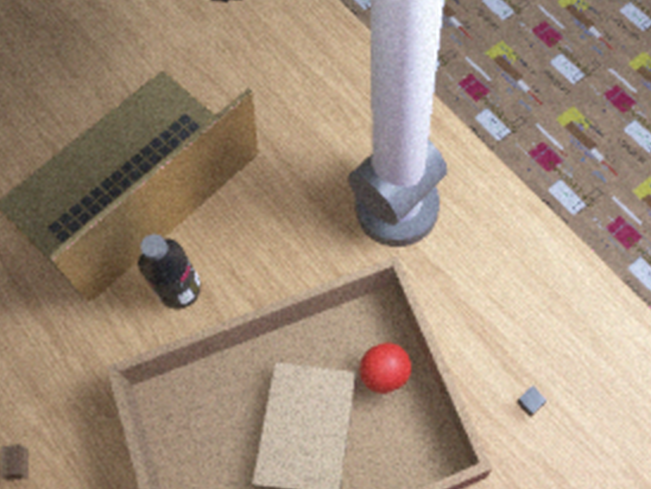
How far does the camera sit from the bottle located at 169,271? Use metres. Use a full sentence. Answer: The distance between the lens and the bottle located at 169,271 is 1.17 m.
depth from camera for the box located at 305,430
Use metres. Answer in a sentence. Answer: The camera's distance to the box located at 305,430 comes out to 1.17 m.
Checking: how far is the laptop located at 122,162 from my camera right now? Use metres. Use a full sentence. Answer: The laptop located at 122,162 appears at a camera distance of 1.36 m.
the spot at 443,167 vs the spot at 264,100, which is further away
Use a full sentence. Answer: Given the spot at 443,167 and the spot at 264,100, the farther one from the lens is the spot at 264,100.
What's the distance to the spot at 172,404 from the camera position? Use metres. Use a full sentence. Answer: Seen from the camera, the spot at 172,404 lies at a depth of 1.22 m.
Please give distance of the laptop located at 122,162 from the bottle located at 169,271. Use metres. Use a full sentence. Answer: A string stretched from the laptop located at 122,162 to the bottle located at 169,271 would measure 0.27 m.
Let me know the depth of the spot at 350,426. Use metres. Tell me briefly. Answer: The spot at 350,426 is at a depth of 1.20 m.
